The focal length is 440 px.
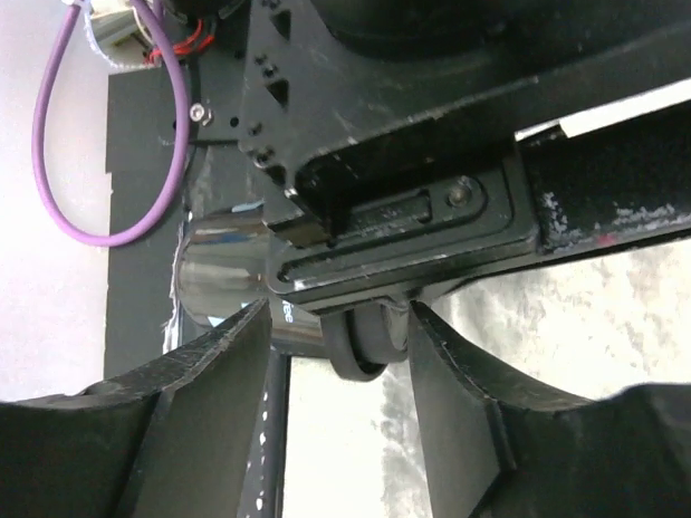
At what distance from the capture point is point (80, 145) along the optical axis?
0.298m

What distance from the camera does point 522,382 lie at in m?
0.081

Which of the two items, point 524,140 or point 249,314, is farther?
point 249,314

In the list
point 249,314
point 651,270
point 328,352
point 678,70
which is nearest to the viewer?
point 678,70

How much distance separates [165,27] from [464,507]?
0.993ft

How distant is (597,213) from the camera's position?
0.071m

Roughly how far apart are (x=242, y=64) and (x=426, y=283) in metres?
0.218

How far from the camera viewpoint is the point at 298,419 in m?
0.252

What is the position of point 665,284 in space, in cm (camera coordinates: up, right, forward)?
(-1.2, 14.8, 19.8)

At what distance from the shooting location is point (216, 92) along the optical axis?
0.261m

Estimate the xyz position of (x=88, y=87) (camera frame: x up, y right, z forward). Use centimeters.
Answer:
(11.6, -17.4, 29.7)

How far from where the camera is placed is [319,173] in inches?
2.94

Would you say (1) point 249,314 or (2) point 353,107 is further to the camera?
(1) point 249,314

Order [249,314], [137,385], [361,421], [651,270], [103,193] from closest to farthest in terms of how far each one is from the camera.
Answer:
[137,385] < [249,314] < [651,270] < [361,421] < [103,193]

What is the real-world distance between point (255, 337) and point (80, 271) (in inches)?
9.00

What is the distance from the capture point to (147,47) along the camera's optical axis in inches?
10.99

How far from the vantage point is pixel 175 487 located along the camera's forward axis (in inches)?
2.86

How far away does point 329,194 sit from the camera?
0.081m

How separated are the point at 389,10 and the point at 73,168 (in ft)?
1.011

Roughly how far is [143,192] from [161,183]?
0.015 meters

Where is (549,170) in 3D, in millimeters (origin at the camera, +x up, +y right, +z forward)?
(16, 36, 77)

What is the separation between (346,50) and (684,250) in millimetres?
200

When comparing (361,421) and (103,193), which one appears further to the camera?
(103,193)
